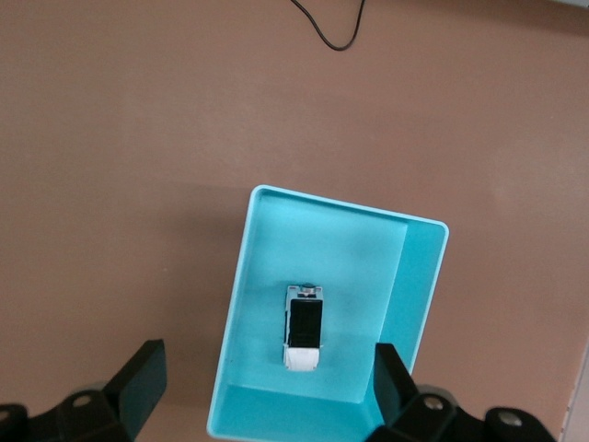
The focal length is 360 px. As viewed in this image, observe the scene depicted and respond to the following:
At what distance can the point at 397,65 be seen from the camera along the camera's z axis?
1.628 ft

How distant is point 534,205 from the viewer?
540 mm

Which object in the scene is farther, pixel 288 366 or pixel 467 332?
pixel 467 332

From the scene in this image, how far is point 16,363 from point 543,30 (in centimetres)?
89.5

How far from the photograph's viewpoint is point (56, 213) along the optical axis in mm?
486

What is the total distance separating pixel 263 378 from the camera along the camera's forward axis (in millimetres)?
541

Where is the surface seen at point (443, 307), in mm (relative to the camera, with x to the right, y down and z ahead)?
(227, 131, 551)

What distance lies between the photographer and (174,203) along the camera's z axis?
1.633 ft

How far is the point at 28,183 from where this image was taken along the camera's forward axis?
0.48m

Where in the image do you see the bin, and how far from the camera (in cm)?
(353, 268), 53.0 cm

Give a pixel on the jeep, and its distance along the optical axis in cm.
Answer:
(304, 327), 47.7 cm

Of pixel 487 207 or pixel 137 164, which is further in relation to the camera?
pixel 487 207

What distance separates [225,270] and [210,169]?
5.70 inches

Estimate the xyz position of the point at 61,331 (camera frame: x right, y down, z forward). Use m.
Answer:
(-0.340, 0.158, 0.508)

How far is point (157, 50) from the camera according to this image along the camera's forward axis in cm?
46.9

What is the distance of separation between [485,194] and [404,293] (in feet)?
0.64

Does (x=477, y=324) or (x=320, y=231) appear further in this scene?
(x=477, y=324)

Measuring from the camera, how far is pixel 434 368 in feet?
1.85

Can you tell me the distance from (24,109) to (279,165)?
344 mm
